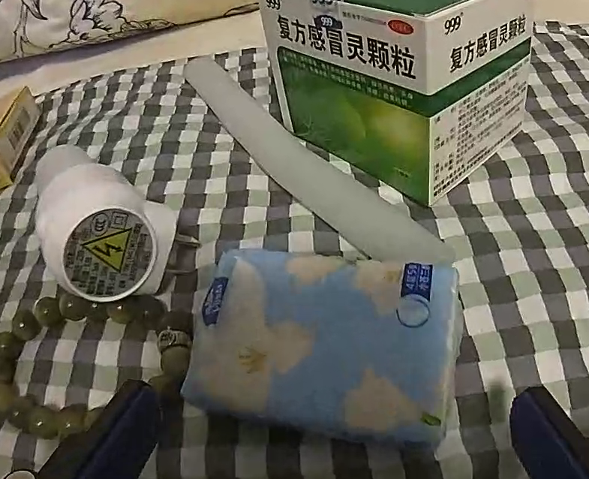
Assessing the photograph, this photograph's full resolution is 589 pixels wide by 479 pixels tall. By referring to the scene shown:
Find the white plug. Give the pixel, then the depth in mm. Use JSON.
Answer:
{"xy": [98, 227], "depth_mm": 139}

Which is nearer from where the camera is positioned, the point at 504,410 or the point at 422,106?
the point at 504,410

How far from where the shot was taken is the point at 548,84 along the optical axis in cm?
21.4

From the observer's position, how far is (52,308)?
167mm

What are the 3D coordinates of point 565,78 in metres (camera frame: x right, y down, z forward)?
(0.147, -0.092, 0.213)

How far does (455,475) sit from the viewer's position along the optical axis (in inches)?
4.31

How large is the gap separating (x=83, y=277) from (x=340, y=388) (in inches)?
3.53

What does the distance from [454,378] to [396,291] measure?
0.029 metres

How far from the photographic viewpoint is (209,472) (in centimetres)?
12.2

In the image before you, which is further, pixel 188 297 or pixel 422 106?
pixel 188 297

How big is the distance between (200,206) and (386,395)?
0.118 m

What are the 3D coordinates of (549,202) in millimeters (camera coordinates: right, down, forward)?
(103, -16, 167)

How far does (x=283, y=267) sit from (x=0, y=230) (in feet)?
0.566

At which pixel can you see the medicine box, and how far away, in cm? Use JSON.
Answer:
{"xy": [398, 77], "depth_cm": 14.2}

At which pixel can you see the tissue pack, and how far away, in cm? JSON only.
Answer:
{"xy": [331, 347], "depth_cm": 12.0}

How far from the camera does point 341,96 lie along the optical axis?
171mm

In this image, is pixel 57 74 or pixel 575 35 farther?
pixel 57 74

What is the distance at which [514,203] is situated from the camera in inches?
6.64

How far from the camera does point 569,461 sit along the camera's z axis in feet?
0.230

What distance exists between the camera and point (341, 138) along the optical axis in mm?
189

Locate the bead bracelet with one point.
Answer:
(68,355)
